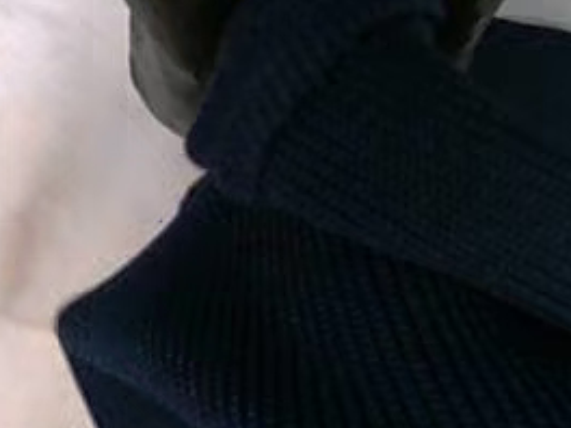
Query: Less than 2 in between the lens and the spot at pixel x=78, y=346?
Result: No.
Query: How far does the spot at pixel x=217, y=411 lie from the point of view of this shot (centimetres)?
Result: 6.3 cm.
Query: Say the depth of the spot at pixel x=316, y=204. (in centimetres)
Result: 6.1 cm.
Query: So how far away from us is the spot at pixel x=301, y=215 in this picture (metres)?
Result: 0.063 m.
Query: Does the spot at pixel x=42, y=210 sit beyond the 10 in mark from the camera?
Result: Yes.
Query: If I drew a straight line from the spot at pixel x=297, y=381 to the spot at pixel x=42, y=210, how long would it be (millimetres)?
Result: 702 mm.
